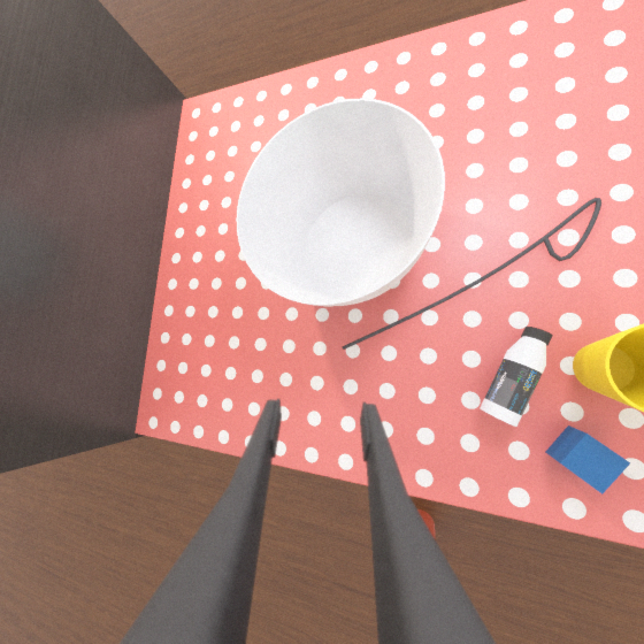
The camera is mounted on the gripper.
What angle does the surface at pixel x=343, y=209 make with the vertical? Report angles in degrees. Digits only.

90

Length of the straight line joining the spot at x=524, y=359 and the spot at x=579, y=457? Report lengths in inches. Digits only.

4.5

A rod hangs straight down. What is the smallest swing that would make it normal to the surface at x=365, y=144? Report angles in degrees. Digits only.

77

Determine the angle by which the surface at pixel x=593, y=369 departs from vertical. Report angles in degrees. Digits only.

8

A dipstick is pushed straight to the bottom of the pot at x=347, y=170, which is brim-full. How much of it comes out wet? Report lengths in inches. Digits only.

5.8

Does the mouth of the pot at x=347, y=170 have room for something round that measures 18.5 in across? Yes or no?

No

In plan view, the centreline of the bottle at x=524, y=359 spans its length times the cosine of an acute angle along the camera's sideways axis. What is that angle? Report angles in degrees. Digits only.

64

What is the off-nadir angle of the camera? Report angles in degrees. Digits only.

21

